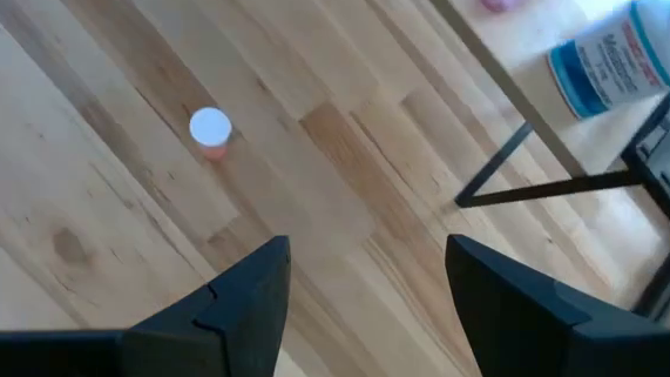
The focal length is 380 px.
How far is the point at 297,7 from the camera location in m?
0.351

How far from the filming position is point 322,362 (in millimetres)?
318

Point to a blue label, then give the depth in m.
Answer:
(613, 55), 0.192 m

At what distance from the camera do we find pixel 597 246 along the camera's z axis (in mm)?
418

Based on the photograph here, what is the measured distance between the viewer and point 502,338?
0.077 meters

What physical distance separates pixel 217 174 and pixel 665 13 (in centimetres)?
29.3

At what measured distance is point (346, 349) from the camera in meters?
0.326

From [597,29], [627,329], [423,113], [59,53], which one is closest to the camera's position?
[627,329]

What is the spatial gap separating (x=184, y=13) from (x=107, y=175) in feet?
0.491

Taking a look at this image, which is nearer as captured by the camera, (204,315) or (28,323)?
(204,315)

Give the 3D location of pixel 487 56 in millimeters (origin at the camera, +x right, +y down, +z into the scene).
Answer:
(90, -77, 222)

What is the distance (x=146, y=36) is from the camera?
12.23 inches

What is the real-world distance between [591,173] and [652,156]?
0.098ft

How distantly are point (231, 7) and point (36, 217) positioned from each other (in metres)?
0.227

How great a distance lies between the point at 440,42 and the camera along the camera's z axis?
1.284 feet

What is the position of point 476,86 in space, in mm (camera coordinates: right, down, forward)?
(150, -108, 398)

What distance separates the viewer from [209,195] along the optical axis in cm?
30.9

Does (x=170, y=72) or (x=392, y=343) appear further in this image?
(x=392, y=343)
